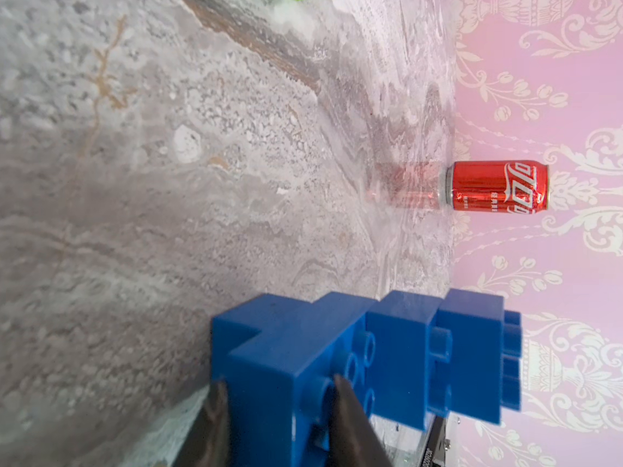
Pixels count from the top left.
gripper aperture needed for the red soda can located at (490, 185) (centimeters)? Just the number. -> 6.1
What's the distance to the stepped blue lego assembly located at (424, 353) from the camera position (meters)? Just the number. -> 0.111
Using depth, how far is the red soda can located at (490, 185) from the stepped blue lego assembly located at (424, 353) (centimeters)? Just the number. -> 43.2
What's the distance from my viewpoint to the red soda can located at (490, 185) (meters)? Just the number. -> 0.476
